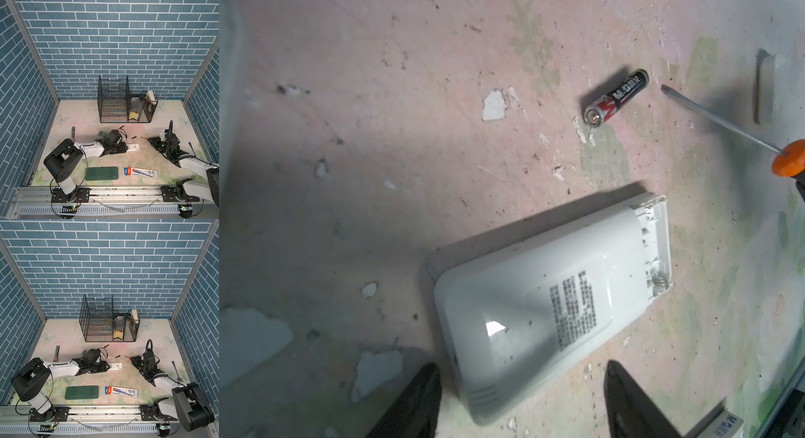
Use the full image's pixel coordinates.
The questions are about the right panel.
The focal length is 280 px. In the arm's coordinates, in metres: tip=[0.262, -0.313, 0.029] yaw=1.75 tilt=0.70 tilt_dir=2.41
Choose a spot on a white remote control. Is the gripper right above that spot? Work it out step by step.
White remote control: at (541, 286)
Where the gripper would land: (513, 372)
Offset right in the picture ~ 0.013 m
Offset up in the picture ~ 0.025 m
Picture right, in the arm's axes = (cos(yaw), sin(yaw)) = (cos(1.75), sin(1.75)) = (-0.178, 0.984)
Picture up, in the arm's axes = (-sin(yaw), cos(yaw)) = (-0.984, -0.178)
Move = offset right * picture right + offset up * picture up = 0.013 * (-0.178, 0.984) + 0.025 * (-0.984, -0.178) = (-0.027, 0.008) m
Target = tip + move = (0.262, -0.313) + (-0.027, 0.008) = (0.235, -0.305) m
Length of the move = sqrt((-0.027)**2 + 0.008**2) = 0.028 m
Lined up (within 0.02 m)? 0.028 >= 0.02, so no
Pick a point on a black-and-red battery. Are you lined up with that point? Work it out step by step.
Black-and-red battery: at (615, 95)
Where the gripper would land: (513, 372)
Offset right in the picture ~ 0.060 m
Offset up in the picture ~ 0.100 m
Picture right, in the arm's axes = (cos(yaw), sin(yaw)) = (cos(1.75), sin(1.75)) = (-0.178, 0.984)
Picture up, in the arm's axes = (-sin(yaw), cos(yaw)) = (-0.984, -0.178)
Move = offset right * picture right + offset up * picture up = 0.060 * (-0.178, 0.984) + 0.100 * (-0.984, -0.178) = (-0.109, 0.041) m
Target = tip + move = (0.262, -0.313) + (-0.109, 0.041) = (0.153, -0.272) m
Length of the move = sqrt((-0.109)**2 + 0.041**2) = 0.116 m
Lined up (within 0.02 m)? 0.116 >= 0.02, so no
